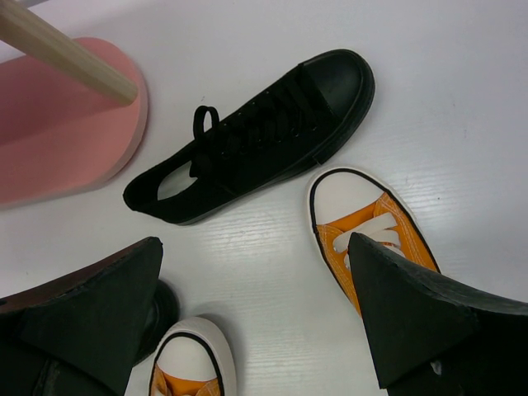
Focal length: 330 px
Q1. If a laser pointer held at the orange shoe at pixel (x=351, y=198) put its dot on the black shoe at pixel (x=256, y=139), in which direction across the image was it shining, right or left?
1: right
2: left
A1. 2

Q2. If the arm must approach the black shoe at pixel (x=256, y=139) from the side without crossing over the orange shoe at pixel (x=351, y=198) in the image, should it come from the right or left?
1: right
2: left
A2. 2

